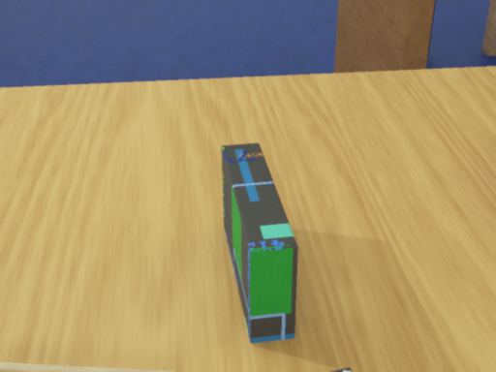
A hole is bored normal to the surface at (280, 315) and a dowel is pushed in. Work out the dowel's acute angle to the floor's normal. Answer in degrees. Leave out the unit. 90
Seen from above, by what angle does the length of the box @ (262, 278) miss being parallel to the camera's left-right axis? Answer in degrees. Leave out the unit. 81
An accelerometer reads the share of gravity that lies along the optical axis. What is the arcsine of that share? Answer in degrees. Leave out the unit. 31
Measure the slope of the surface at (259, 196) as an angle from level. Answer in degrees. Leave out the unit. 0
